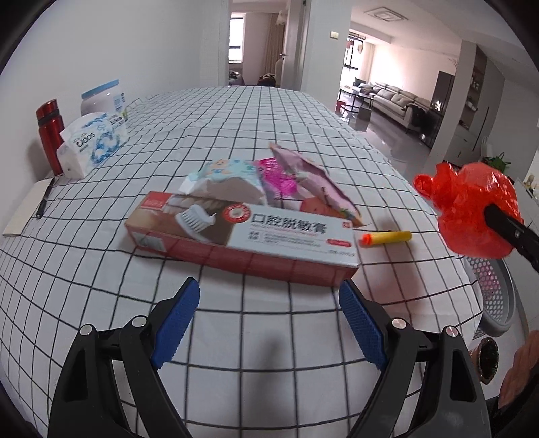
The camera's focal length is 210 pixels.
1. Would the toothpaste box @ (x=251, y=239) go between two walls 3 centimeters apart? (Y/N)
N.
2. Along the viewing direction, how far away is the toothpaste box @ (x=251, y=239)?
0.160 meters.
